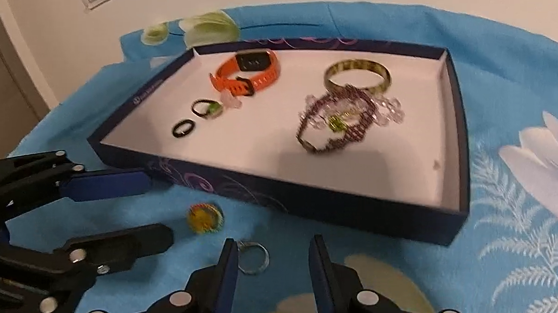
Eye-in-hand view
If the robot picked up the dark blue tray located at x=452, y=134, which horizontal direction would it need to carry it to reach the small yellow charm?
left
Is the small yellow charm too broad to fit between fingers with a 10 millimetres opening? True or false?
True.
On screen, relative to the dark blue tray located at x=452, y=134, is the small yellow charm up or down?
down
